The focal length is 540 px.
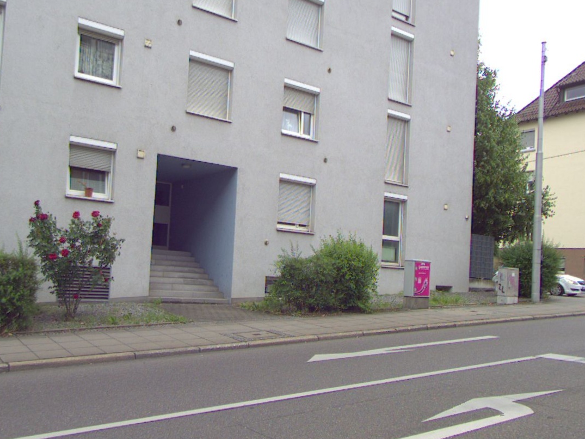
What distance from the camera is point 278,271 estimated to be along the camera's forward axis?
44.5ft

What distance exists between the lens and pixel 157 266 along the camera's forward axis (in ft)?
48.8

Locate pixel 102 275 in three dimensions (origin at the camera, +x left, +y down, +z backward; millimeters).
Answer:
(3716, 1044, -10045)

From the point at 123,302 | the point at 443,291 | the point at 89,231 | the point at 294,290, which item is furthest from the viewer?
the point at 443,291

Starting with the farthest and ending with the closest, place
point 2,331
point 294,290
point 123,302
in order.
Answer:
1. point 294,290
2. point 123,302
3. point 2,331

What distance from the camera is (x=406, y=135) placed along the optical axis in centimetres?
1976

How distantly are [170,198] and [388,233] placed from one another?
25.0ft

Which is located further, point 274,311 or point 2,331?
point 274,311

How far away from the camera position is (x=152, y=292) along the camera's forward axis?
13282mm

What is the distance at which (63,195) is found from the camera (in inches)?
466

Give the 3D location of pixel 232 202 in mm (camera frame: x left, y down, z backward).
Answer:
(1689, -448, -14921)

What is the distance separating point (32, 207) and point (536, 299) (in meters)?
15.6

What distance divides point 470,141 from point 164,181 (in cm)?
1286

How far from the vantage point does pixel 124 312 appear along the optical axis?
35.5 feet

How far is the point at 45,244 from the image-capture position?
10.6 m

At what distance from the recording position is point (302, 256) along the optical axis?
44.2 feet

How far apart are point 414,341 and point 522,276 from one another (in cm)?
1169

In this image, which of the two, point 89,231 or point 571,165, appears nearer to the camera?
point 89,231

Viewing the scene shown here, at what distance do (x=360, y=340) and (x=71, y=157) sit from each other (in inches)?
304

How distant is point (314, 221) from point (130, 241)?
20.0 feet

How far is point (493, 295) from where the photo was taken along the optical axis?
1806 centimetres

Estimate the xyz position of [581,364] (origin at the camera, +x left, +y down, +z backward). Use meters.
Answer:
(-3.90, 1.92, -8.05)

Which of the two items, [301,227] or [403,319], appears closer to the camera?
[403,319]
